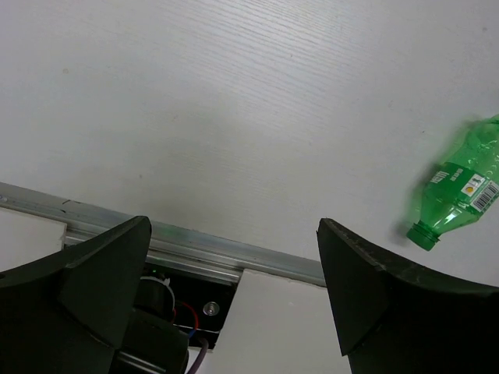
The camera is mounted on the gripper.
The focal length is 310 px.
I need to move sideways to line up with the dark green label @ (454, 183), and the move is 223 mm to the right.
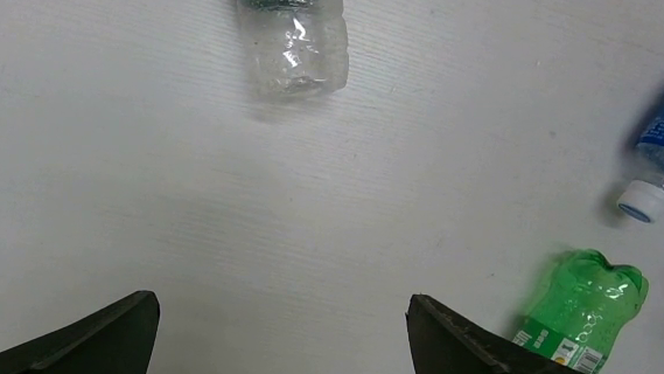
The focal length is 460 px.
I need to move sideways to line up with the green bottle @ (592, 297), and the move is 217 mm to the right.
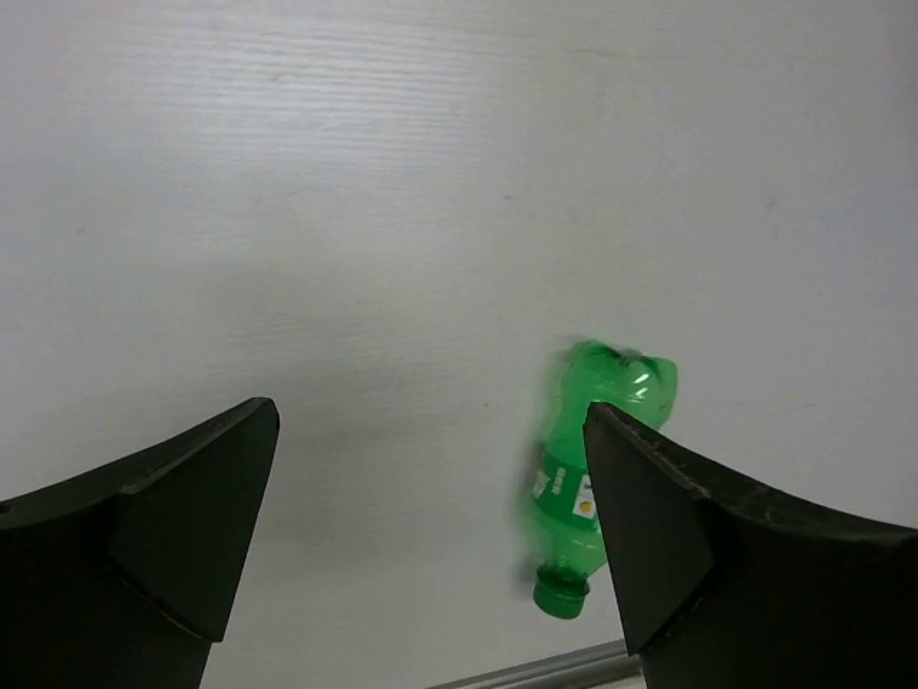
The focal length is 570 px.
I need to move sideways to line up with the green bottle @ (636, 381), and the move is 103 mm to the right.
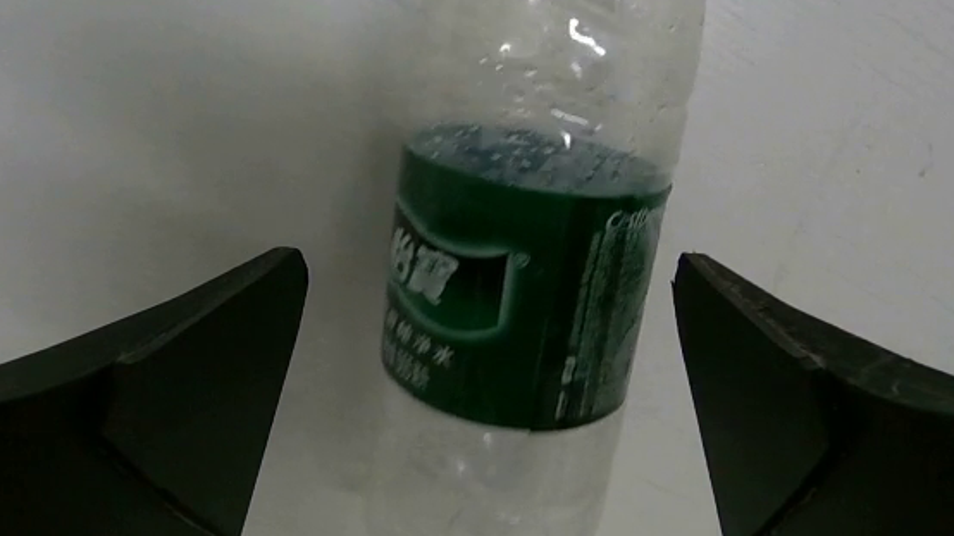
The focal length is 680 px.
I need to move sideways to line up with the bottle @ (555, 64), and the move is 17 mm to the right.
